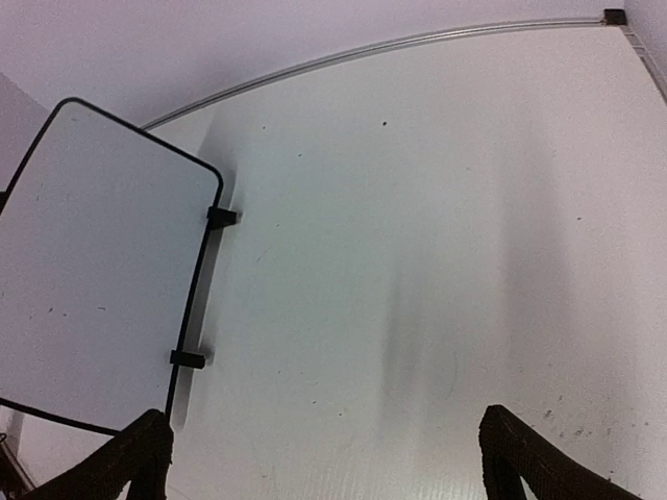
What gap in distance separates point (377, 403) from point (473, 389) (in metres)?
0.069

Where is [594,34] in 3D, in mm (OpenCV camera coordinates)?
(310, -249, 279)

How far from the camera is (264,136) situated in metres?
0.435

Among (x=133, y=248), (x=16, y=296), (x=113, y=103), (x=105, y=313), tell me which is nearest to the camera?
(x=16, y=296)

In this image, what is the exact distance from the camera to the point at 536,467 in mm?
64

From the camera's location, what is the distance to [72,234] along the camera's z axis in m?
0.247

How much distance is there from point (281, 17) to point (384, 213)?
1.136 feet

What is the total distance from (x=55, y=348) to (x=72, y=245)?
3.39 inches

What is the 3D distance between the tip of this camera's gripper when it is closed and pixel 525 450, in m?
0.053

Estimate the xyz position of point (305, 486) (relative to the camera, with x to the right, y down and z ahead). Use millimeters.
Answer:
(-15, 179, 232)

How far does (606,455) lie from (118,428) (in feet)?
1.214

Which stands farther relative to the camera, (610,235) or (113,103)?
(113,103)

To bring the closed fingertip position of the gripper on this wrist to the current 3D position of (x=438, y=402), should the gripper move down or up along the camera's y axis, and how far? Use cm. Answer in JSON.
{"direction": "down", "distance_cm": 5.2}

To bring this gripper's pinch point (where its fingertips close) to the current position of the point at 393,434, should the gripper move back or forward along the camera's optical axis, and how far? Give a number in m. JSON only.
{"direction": "forward", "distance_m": 0.131}

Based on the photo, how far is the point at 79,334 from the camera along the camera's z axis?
0.241 m

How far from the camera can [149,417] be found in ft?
0.271

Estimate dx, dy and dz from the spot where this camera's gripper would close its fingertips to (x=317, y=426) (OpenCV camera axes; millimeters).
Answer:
(-9, 82, 157)

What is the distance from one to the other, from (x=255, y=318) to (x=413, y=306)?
143 millimetres

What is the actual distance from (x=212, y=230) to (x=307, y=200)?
126mm

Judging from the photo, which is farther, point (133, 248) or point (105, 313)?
point (133, 248)

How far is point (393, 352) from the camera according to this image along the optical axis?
25.1cm

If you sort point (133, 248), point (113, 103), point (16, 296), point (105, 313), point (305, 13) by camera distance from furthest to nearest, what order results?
point (113, 103), point (305, 13), point (133, 248), point (105, 313), point (16, 296)

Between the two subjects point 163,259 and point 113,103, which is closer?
point 163,259

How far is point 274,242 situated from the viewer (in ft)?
1.140

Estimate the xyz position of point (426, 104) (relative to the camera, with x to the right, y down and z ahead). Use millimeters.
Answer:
(104, -151, 339)

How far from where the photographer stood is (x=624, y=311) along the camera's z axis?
184 mm

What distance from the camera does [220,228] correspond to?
0.387m
